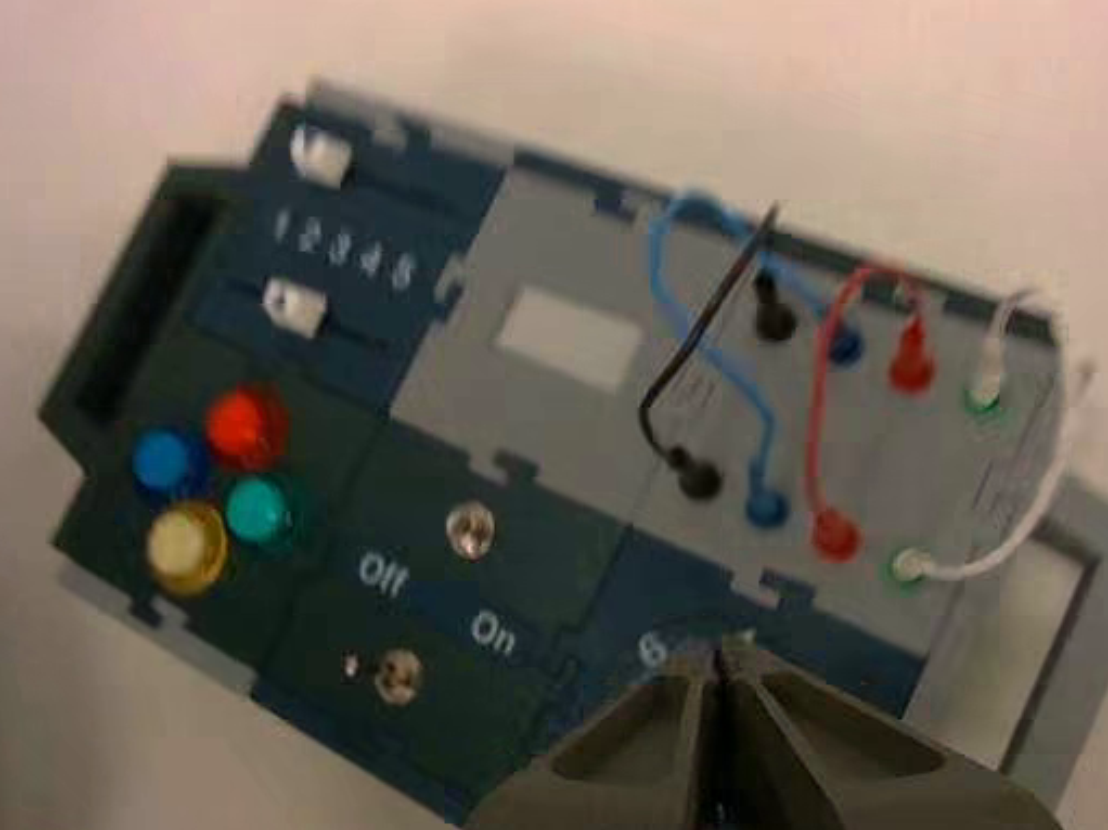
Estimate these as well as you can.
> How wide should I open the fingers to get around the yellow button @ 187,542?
About 2.8 cm, judging by the image.
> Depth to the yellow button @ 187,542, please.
Roughly 32.4 cm.
